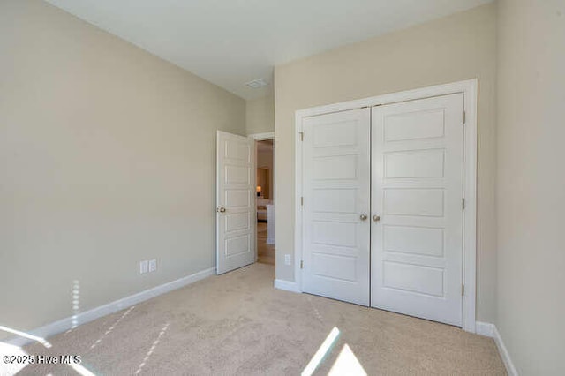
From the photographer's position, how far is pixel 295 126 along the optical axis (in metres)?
3.09

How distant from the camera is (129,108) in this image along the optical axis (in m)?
2.72

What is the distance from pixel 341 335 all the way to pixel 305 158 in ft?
6.09

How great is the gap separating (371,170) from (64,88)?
297 centimetres

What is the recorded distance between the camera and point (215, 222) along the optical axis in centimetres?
379

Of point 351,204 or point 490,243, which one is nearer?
point 490,243

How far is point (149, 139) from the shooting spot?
2.92 m

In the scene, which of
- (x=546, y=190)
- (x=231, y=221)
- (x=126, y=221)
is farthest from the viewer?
(x=231, y=221)

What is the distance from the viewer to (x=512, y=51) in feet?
5.75

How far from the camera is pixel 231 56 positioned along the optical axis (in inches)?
118

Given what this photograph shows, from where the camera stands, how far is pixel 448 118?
2.29m

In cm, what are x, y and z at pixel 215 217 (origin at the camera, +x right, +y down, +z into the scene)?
(-101, 45, 379)

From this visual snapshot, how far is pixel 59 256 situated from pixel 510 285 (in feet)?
11.7

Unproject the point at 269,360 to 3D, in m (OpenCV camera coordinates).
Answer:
(-0.09, 1.24, 1.80)

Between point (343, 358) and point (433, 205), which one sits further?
point (433, 205)

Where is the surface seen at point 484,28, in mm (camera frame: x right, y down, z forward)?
(1733, -1369, 2156)

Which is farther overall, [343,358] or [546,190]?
[343,358]

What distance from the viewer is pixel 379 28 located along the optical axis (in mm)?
2494

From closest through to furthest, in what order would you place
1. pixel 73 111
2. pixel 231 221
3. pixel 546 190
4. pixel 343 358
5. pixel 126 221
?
pixel 546 190
pixel 343 358
pixel 73 111
pixel 126 221
pixel 231 221

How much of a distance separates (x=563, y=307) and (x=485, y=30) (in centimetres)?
223

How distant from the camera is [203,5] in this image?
2188 mm

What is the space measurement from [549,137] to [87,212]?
3.37 meters

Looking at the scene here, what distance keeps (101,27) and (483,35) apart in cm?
352
